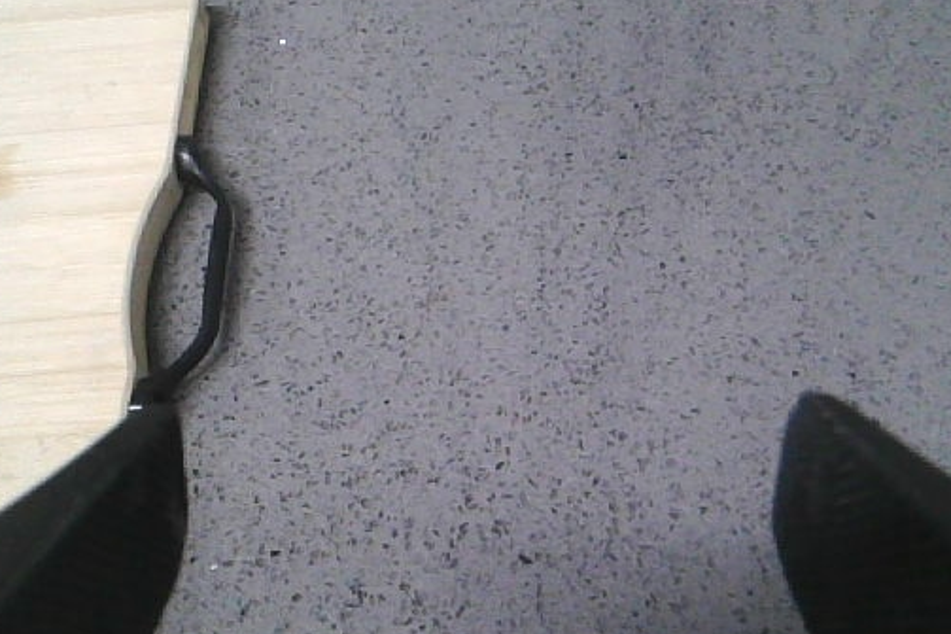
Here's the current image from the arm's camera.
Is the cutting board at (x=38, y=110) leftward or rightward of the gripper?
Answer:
left
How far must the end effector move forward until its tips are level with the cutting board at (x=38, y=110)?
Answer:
9.8 in
